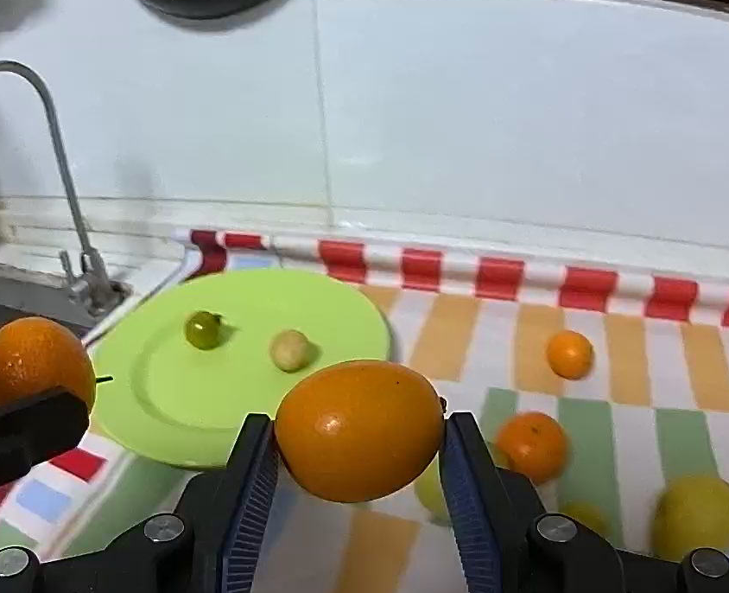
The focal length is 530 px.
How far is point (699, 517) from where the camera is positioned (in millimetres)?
200

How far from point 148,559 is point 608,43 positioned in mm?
400

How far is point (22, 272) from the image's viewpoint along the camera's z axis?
21.93 inches

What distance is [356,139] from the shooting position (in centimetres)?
42.9

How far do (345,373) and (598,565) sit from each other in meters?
0.066

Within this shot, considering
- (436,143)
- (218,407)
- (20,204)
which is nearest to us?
(218,407)

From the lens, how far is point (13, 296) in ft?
1.728

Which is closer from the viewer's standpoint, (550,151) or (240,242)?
(550,151)

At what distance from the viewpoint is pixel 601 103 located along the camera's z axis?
0.352m

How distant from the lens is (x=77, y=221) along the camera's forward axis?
444 millimetres

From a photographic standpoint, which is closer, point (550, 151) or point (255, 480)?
point (255, 480)

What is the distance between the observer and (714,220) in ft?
1.199

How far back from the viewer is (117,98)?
472 millimetres

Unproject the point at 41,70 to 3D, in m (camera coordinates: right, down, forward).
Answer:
(-0.361, -0.251, 0.478)

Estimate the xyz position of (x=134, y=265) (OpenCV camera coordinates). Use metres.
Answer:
(-0.245, -0.032, 0.531)

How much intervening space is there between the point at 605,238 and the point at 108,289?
462 mm

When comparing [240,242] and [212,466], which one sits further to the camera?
[240,242]

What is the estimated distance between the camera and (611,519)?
0.249 meters

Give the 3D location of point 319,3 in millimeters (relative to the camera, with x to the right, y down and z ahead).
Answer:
(-35, -230, 373)

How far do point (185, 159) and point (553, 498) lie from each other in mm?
432

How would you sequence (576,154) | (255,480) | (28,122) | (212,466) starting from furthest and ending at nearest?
(28,122), (576,154), (212,466), (255,480)

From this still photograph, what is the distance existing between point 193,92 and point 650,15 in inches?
15.40

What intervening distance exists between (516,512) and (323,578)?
0.188 metres
